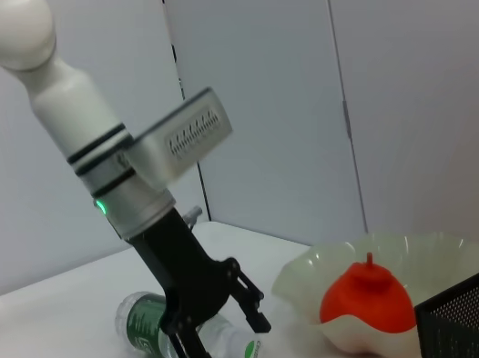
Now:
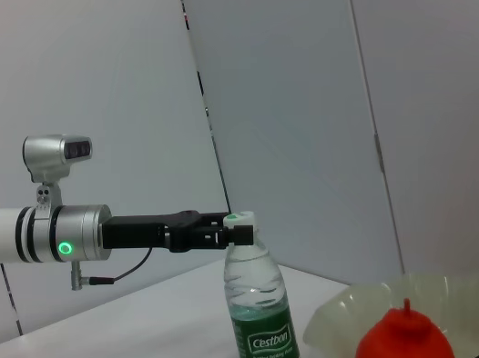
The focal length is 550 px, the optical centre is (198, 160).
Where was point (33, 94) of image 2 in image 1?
hidden
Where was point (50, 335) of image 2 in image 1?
[23, 297]
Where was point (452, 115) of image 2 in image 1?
[416, 82]
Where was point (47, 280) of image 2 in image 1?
[20, 244]
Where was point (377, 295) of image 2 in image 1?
[341, 253]
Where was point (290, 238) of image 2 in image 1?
[259, 204]
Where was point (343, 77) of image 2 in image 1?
[315, 46]
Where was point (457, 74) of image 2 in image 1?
[422, 42]
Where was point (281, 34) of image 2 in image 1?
[255, 2]
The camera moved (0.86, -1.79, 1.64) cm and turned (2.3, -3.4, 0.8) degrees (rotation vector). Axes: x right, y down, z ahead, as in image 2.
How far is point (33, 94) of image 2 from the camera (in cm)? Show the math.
Same point in image 1: hidden, so can't triangulate
Depth ≈ 88.6 cm
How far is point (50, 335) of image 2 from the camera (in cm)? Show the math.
Same point in image 1: (23, 297)
Lens distortion: small
Without the rotation = (23, 297) rotated by (-2.3, 3.4, -0.8) degrees = (59, 320)
Disparity in y = 320 − 335 = -15 px
Pixels from centre = 320 − 160 = 160 px
Depth = (focal length × move down − pixels from centre × move ahead) ÷ disparity = (550 × (-1.79) − 160 × 1.64) ÷ (-15) = (-984.5 − 262.4) ÷ (-15) = -1246.9 ÷ (-15) = 83.1 cm
